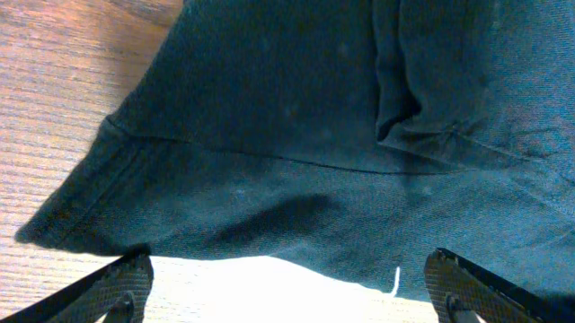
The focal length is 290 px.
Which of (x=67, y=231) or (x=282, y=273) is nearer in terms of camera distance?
(x=67, y=231)

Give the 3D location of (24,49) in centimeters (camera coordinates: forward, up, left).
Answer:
(9.2, 3.6, 8.4)

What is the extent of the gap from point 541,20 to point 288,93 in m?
0.095

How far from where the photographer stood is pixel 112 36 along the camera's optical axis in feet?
0.305

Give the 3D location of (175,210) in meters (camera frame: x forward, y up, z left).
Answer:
(0.111, -0.019, 0.044)

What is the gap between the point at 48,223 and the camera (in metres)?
0.110

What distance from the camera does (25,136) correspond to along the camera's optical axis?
0.331 ft

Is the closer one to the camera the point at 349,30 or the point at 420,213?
the point at 349,30

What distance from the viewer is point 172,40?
0.095 metres

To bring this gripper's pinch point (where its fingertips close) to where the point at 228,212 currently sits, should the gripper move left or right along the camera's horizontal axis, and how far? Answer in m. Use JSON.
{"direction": "left", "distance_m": 0.023}

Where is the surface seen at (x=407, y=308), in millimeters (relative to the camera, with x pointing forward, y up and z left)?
(149, -76, -61)

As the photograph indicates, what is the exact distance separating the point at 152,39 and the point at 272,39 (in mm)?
39

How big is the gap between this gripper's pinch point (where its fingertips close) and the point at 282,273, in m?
0.042

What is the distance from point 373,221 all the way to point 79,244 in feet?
0.391

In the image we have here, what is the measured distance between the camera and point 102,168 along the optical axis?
0.343 ft

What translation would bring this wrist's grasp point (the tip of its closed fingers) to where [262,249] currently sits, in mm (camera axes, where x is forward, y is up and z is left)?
(28, -3, 10)

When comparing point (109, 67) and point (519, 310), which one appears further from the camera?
point (109, 67)

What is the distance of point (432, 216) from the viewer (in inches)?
5.06

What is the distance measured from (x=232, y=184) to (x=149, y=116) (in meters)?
0.038

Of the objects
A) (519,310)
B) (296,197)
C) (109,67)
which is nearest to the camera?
(519,310)

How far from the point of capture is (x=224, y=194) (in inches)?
4.40

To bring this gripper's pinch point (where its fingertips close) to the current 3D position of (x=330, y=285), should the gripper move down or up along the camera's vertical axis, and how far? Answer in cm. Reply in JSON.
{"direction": "down", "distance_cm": 2.5}

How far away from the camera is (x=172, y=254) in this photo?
12.0cm

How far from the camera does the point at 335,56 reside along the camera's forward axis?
0.334ft

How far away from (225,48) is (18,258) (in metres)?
0.119

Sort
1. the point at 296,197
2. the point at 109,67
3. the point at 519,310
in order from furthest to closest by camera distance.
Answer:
the point at 296,197, the point at 109,67, the point at 519,310

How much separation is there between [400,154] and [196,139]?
0.260 feet
